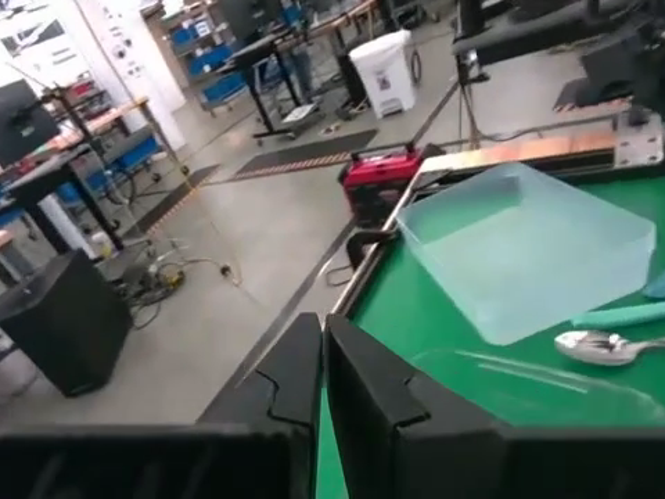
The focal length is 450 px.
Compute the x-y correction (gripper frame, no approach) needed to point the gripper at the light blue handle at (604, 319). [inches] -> right 11.7 in / down 5.9 in
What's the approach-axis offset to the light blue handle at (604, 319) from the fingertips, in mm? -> approx. 282 mm
